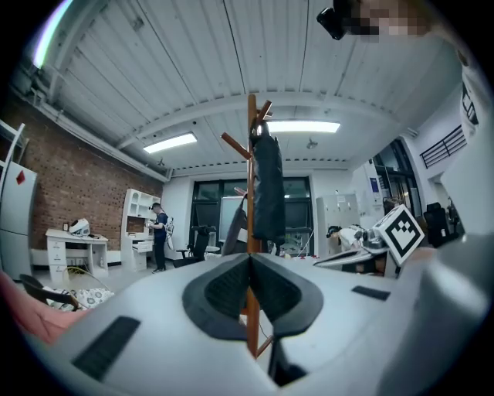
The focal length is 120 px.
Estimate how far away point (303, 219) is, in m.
2.748
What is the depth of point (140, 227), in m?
2.115
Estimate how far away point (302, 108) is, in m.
1.345
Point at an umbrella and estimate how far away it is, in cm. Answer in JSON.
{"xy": [268, 186], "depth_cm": 21.7}
